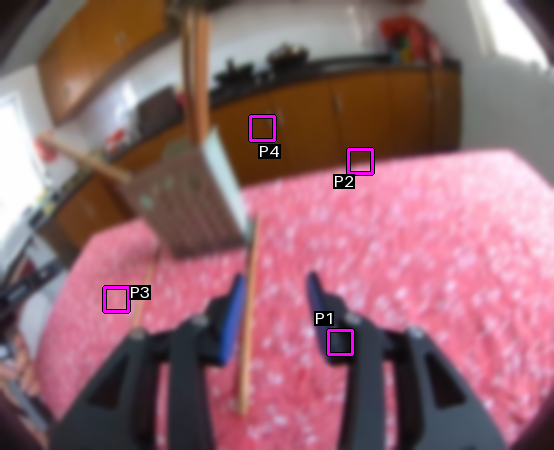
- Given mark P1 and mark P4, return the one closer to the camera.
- mark P1
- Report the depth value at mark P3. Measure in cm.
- about 26.4 cm
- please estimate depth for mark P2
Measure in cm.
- about 142.0 cm
